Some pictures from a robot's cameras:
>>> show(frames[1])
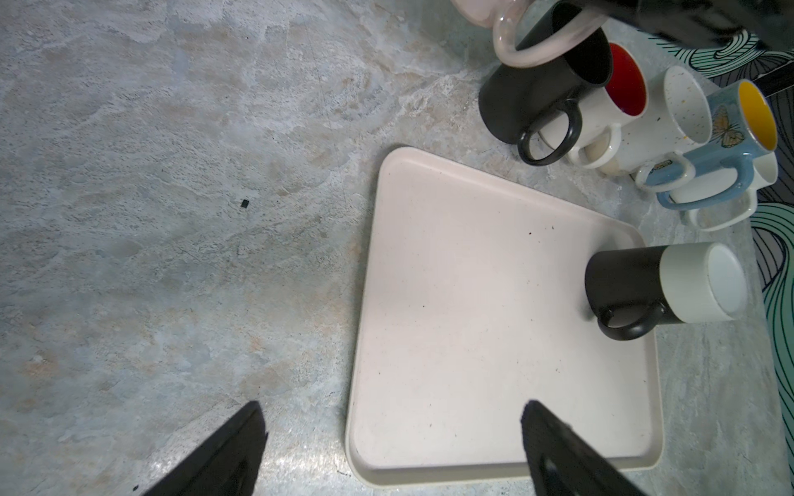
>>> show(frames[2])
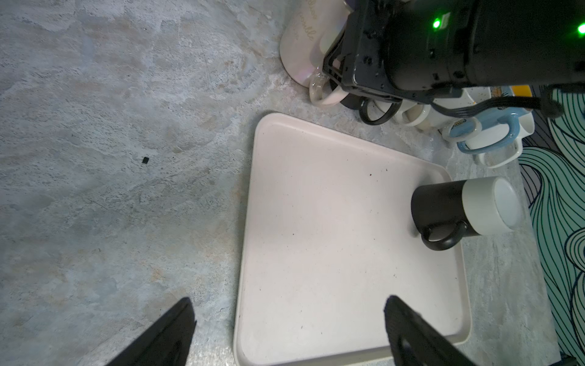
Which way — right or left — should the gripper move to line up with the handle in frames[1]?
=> right
